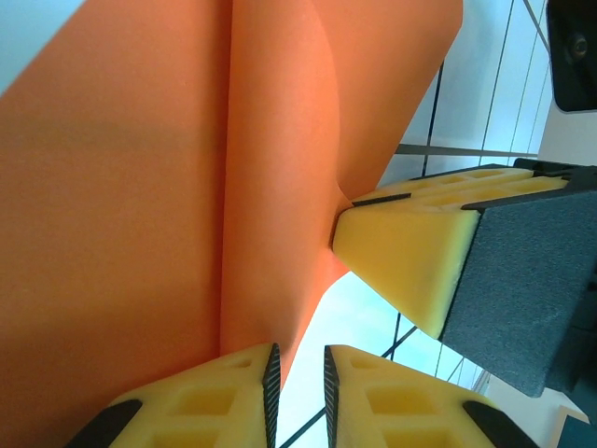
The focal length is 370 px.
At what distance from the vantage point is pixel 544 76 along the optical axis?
0.37 m

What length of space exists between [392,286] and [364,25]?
0.240ft

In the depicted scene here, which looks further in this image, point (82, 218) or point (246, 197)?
point (246, 197)

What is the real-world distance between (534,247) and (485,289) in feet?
0.05

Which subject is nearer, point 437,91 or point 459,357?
point 437,91

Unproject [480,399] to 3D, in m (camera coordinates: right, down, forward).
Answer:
(0.033, 0.031, 0.065)

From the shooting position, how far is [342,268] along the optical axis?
0.423 feet

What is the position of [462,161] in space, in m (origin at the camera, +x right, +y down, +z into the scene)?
(0.096, -0.037, 0.212)

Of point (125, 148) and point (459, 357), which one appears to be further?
point (459, 357)

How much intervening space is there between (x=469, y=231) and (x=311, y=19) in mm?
59

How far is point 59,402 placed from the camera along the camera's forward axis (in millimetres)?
62

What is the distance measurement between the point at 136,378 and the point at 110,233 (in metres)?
0.03

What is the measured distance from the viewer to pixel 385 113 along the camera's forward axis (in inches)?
4.93

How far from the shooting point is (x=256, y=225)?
0.270 feet

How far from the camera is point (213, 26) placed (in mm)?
69

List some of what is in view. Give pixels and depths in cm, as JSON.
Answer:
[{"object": "sheet", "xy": [168, 187], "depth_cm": 6.9}]

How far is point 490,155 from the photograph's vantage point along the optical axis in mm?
262

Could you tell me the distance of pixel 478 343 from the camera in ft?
0.32
